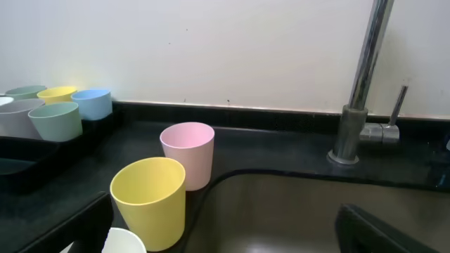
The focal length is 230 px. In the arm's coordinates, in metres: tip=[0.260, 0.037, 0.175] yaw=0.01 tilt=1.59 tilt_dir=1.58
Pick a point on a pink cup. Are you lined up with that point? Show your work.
Pink cup: pixel (186, 138)
Going straight down, the gripper lands: below the picture
Error right in the picture ≈ -0.065 m
Error up in the picture ≈ 0.229 m
Picture right, in the arm's axes = (cos(yaw), sin(yaw)) = (cos(0.01), sin(0.01)) = (1.000, 0.010)
Picture up, in the arm's axes = (-sin(yaw), cos(yaw)) = (-0.010, 1.000)
Move = error right * picture right + error up * picture up = -0.065 * (1.000, 0.010) + 0.229 * (-0.010, 1.000) = (-0.067, 0.228) m
Target = tip + move = (0.260, 0.037) + (-0.067, 0.228) = (0.193, 0.265) m
Length of the move = sqrt((-0.067)^2 + 0.228^2) = 0.238 m
Lined up (within 0.02 m)? 0.238 >= 0.02, so no
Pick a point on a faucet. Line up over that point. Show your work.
Faucet: pixel (356, 131)
Going straight down, the gripper lands: below the picture
Error right in the picture ≈ 0.195 m
Error up in the picture ≈ 0.241 m
Picture right, in the arm's axes = (cos(yaw), sin(yaw)) = (cos(0.01), sin(0.01)) = (1.000, 0.010)
Picture up, in the arm's axes = (-sin(yaw), cos(yaw)) = (-0.010, 1.000)
Move = error right * picture right + error up * picture up = 0.195 * (1.000, 0.010) + 0.241 * (-0.010, 1.000) = (0.193, 0.243) m
Target = tip + move = (0.260, 0.037) + (0.193, 0.243) = (0.453, 0.280) m
Length of the move = sqrt(0.193^2 + 0.243^2) = 0.310 m
Lined up before the move (within 0.02 m)? 0.310 >= 0.02, so no
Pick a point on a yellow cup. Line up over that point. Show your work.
Yellow cup: pixel (148, 188)
Going straight down, the gripper lands: below the picture
Error right in the picture ≈ -0.099 m
Error up in the picture ≈ 0.136 m
Picture right, in the arm's axes = (cos(yaw), sin(yaw)) = (cos(0.01), sin(0.01)) = (1.000, 0.010)
Picture up, in the arm's axes = (-sin(yaw), cos(yaw)) = (-0.010, 1.000)
Move = error right * picture right + error up * picture up = -0.099 * (1.000, 0.010) + 0.136 * (-0.010, 1.000) = (-0.100, 0.135) m
Target = tip + move = (0.260, 0.037) + (-0.100, 0.135) = (0.160, 0.172) m
Length of the move = sqrt((-0.100)^2 + 0.135^2) = 0.168 m
Lined up before the move (within 0.02 m)? 0.168 >= 0.02, so no
